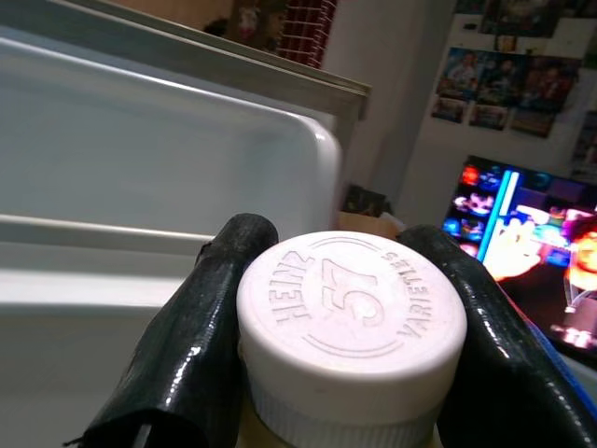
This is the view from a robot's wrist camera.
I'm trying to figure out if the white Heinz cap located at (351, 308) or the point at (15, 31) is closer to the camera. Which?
Should be the white Heinz cap located at (351, 308).
